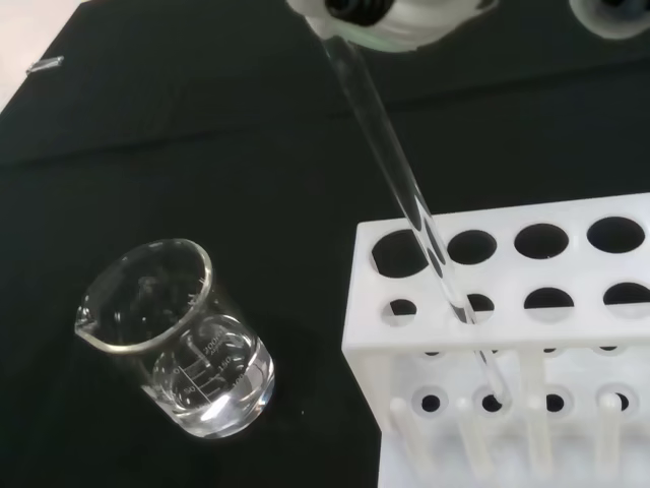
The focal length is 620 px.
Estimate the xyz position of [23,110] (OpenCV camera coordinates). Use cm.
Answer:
(-33.6, -14.9, 69.3)

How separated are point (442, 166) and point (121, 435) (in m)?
0.272

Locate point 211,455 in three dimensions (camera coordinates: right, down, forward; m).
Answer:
(-0.063, 0.116, 0.341)

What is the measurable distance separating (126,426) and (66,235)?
0.683 ft

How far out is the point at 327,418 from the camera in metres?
0.336

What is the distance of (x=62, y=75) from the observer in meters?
0.722

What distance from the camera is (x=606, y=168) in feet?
1.290

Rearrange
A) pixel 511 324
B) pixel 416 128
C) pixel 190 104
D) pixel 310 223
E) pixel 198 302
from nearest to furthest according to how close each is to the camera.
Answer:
pixel 511 324, pixel 198 302, pixel 310 223, pixel 416 128, pixel 190 104

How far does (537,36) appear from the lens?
50.4 cm

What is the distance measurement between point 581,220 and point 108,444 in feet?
0.941

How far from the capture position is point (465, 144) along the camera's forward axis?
446mm

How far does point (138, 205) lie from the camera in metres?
0.513

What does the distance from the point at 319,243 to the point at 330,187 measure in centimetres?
5.4

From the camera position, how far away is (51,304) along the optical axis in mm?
463

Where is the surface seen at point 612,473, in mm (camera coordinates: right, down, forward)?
(124, 100, 273)

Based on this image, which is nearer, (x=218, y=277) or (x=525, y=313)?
(x=525, y=313)

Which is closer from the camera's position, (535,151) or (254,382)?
(254,382)

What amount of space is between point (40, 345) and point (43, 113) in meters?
0.333

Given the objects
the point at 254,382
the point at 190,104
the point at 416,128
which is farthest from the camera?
the point at 190,104

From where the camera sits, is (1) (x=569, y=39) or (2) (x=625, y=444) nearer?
(2) (x=625, y=444)

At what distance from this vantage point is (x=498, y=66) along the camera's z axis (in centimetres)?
49.4

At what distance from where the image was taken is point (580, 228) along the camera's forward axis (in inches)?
10.44

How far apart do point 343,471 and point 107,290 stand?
152 mm
